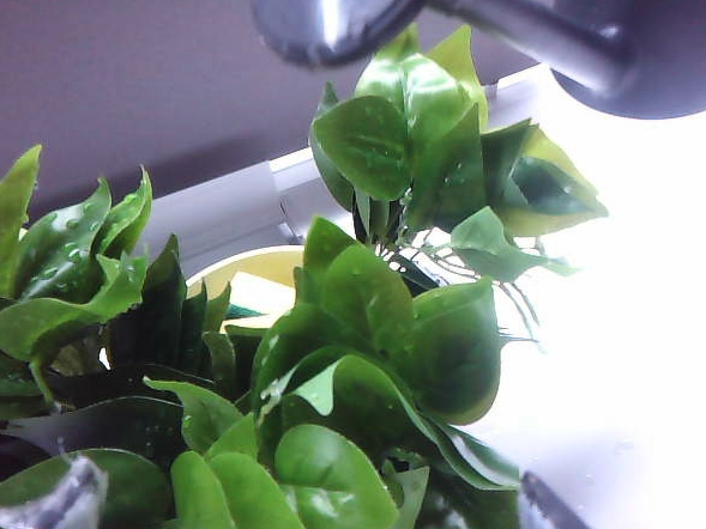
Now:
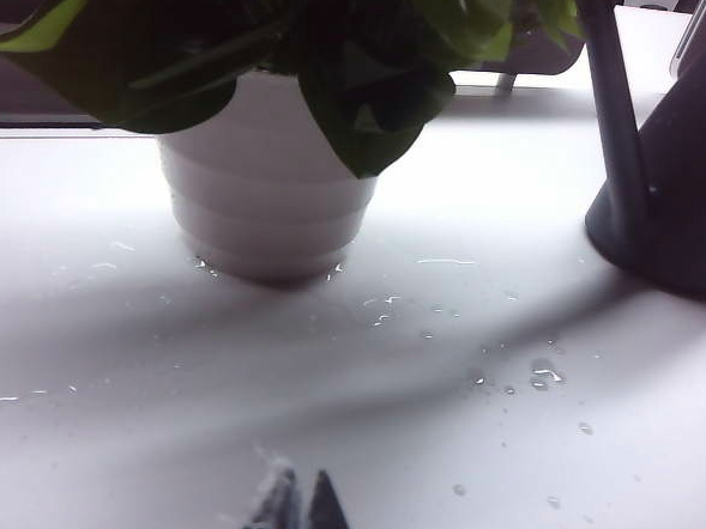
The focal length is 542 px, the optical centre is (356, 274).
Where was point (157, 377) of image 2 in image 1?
out of view
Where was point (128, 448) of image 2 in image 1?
out of view
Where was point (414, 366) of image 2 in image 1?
out of view
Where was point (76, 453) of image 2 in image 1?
out of view
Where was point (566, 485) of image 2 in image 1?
out of view
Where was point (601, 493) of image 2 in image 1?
out of view
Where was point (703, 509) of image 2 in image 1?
out of view
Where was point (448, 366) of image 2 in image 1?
out of view
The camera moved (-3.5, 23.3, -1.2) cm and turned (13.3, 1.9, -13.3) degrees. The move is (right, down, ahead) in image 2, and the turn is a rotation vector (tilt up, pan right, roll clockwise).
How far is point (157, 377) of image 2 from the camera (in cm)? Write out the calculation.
In image 1: out of view, so can't triangulate
Depth by eye ≈ 26.6 cm
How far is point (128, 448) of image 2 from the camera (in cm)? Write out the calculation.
In image 1: out of view, so can't triangulate
Depth by eye ≈ 23.4 cm
